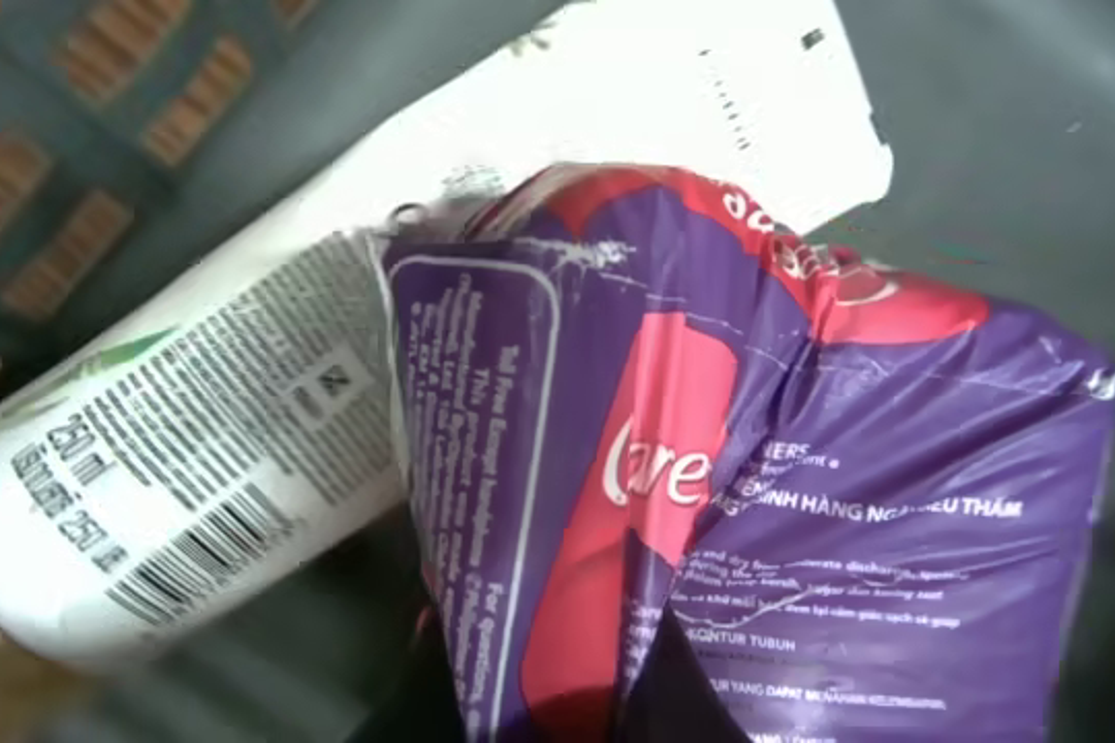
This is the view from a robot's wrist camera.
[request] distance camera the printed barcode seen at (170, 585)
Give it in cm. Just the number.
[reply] 11
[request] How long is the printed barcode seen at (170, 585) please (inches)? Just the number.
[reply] 1
